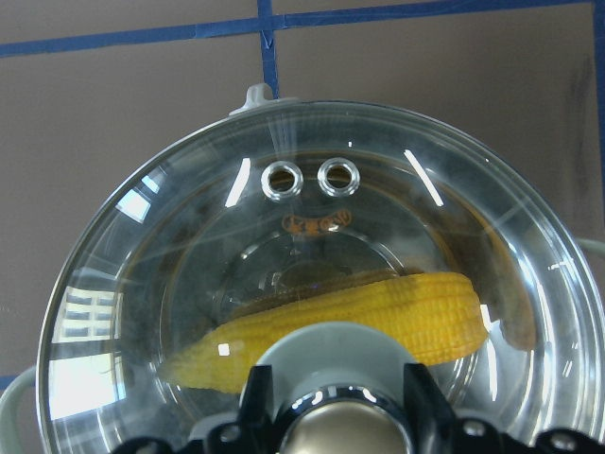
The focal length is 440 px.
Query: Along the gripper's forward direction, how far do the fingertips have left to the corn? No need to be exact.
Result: 7 cm.
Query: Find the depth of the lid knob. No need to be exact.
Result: 13 cm.
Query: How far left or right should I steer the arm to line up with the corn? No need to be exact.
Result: 3 cm right.
